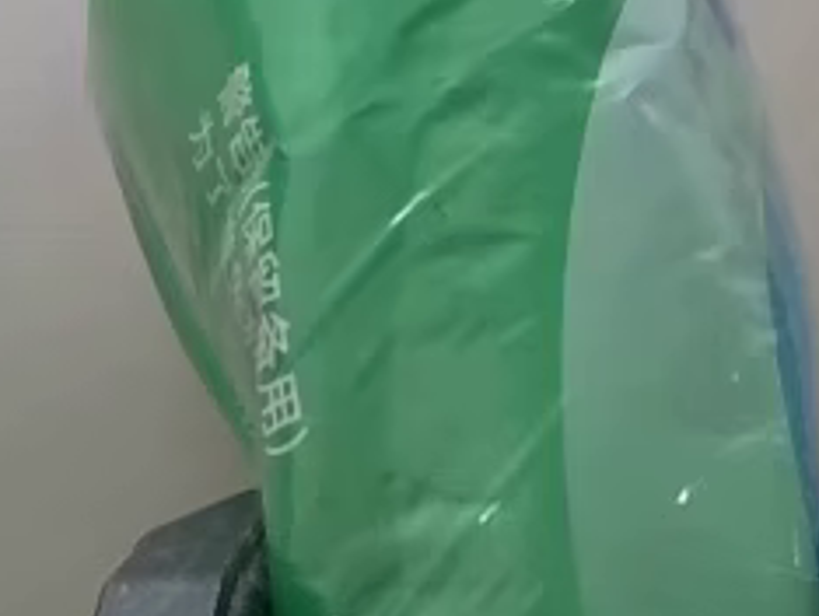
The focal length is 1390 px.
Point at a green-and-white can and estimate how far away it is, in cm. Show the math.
Location: (425, 92)
Endpoints: (269, 543), (813, 460)
Apparent size = √((813 − 269)² + (543 − 460)²) = 550 px
Real size ≈ 3.2 cm
Distance from the camera = focal length × real size / apparent size = 1390 × 3.2 / 550 = 8.1 cm
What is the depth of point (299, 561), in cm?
7.9
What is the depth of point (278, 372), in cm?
8.4
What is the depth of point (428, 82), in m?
0.085
